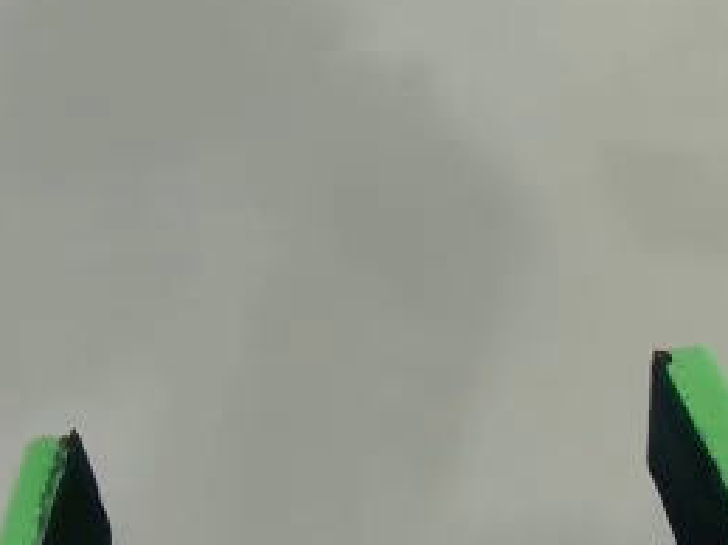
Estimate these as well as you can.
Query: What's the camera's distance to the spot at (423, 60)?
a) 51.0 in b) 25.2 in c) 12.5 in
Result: c
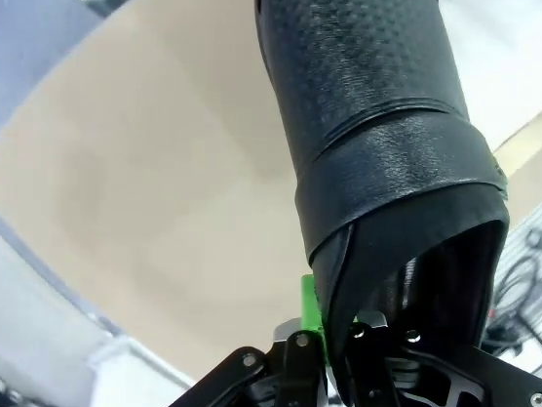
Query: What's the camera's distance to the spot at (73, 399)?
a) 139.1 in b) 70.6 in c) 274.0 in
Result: b
